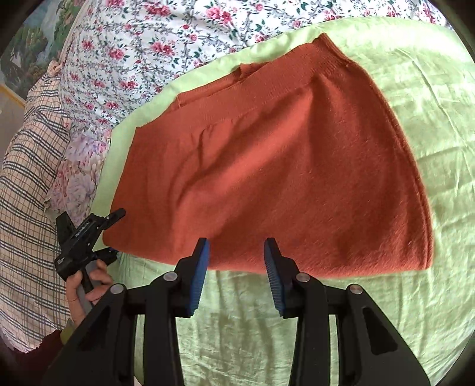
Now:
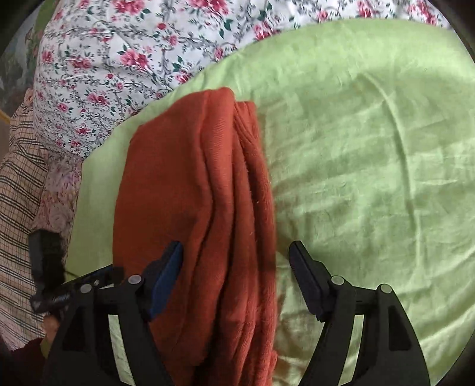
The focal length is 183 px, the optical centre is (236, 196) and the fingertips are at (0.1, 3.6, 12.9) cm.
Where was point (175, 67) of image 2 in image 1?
[258, 27]
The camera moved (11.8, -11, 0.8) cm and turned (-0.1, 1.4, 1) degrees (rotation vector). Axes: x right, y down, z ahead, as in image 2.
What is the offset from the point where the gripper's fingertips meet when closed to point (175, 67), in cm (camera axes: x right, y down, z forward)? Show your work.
In image 1: (258, 27)
Lens distortion: too large to triangulate
Depth ≈ 21.6 cm
Right of the camera ≈ -9.1 cm
Down from the camera ≈ -19.4 cm
From the fingertips = (right, down, depth) - fingertips = (-9.1, -19.4, 21.6) - (0.1, 3.6, 12.9) = (-9.2, -23.0, 8.7) cm
Between the fingers? no
